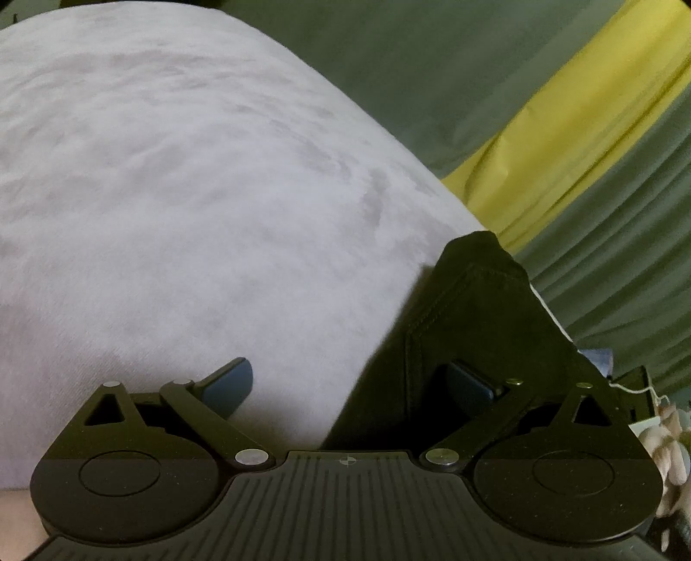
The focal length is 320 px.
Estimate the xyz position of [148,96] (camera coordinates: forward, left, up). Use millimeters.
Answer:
(202, 171, 164)

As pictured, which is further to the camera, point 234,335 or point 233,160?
point 233,160

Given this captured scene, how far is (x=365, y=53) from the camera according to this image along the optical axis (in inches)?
35.84

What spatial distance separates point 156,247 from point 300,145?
179mm

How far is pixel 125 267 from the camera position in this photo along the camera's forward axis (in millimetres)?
137

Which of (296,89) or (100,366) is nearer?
(100,366)

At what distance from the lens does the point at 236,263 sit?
179 mm

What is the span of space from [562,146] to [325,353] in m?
0.961

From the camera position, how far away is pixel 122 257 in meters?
0.138

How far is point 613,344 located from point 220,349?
1520 millimetres

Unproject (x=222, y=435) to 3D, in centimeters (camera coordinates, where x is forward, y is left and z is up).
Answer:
(6.8, 3.0, -3.7)

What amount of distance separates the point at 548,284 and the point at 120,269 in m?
1.262

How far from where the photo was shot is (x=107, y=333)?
0.116 m

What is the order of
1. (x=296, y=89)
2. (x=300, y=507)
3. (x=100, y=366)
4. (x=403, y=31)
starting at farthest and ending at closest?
(x=403, y=31) > (x=296, y=89) > (x=100, y=366) > (x=300, y=507)

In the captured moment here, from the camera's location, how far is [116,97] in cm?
18.0

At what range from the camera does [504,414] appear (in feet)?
0.253

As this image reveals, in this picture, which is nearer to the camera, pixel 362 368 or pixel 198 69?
pixel 362 368

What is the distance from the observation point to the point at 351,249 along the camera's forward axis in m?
0.242

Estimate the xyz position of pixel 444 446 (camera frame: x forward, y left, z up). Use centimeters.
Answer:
(6.6, -2.3, -3.8)

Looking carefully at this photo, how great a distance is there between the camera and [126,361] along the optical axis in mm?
116

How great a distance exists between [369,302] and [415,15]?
3.519ft

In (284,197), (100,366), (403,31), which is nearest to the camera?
(100,366)

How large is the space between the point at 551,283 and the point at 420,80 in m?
0.861
